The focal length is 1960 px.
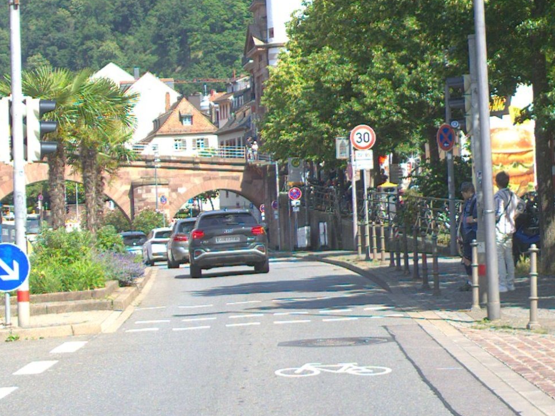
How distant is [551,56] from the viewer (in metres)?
31.4

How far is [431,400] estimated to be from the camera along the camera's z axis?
14582 mm

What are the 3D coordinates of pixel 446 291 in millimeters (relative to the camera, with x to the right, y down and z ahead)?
(2603, 1283, 30183)

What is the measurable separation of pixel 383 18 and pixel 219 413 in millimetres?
17823

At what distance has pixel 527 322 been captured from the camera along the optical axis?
22.3 meters

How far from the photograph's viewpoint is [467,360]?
18.0 meters

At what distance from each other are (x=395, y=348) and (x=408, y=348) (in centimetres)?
17

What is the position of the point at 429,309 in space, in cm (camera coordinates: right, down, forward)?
(203, 134, 2617)

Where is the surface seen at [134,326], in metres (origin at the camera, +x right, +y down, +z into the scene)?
(-1.90, 1.56, 26.07)

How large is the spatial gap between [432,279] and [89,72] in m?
7.86

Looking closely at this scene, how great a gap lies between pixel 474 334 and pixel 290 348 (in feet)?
6.94

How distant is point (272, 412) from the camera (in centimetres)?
1388

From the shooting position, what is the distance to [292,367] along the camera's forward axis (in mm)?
17752

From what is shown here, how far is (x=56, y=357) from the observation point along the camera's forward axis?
20527 mm

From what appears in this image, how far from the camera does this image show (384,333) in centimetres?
2167

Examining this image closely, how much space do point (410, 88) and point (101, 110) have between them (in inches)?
726

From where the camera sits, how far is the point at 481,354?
1838cm
